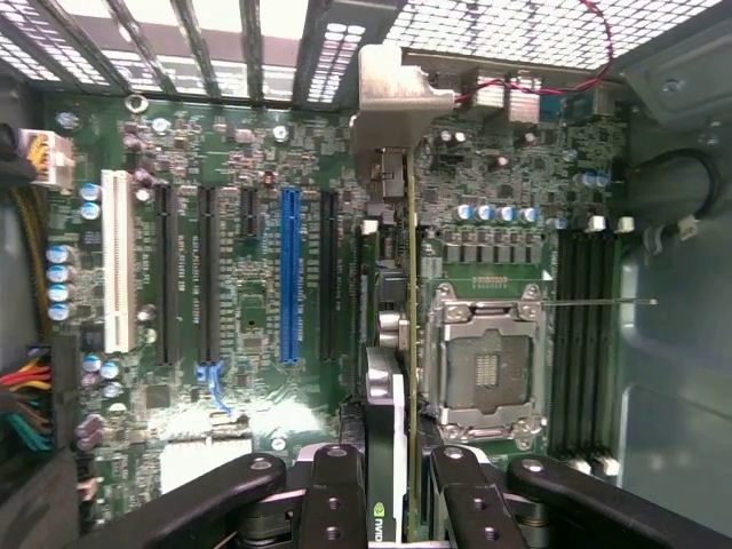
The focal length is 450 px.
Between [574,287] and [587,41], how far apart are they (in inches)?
5.36

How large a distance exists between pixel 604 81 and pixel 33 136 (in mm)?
277

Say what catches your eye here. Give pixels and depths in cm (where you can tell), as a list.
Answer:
- processor socket (486, 366): 26.5 cm
- green motherboard (229, 149): 23.0 cm
- gpu (387, 395)

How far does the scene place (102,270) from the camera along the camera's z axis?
0.722 ft

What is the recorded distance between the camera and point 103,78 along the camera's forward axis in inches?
7.78

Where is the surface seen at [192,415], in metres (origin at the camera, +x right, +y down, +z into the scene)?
(-0.090, 0.071, 0.235)

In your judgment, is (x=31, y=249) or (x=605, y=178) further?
(x=605, y=178)

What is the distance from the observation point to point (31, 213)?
8.10 inches

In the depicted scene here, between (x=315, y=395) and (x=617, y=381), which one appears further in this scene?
(x=617, y=381)

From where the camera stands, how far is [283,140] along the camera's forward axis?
23.5cm

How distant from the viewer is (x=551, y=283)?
0.273m

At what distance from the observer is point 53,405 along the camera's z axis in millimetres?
199

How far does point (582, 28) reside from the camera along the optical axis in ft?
0.600

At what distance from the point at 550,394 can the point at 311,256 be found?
170 mm

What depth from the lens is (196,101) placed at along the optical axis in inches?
8.84

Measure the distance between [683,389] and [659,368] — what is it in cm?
1.8

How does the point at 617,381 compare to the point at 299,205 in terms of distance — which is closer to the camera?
the point at 299,205

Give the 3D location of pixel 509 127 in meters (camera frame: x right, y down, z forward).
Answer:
(0.080, -0.084, 0.247)
